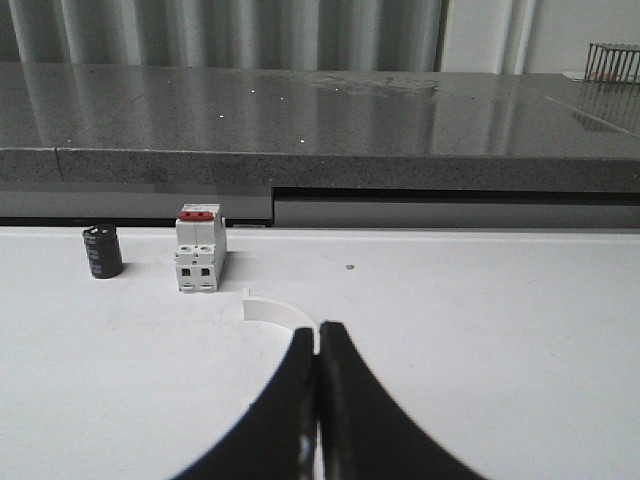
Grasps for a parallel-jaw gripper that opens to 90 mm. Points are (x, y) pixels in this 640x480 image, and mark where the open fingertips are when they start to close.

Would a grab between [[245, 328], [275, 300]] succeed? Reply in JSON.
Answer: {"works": true}

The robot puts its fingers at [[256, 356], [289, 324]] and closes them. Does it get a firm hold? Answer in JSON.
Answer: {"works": false, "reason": "finger_hits_object"}

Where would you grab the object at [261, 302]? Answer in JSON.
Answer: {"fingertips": [[258, 334], [297, 303]]}

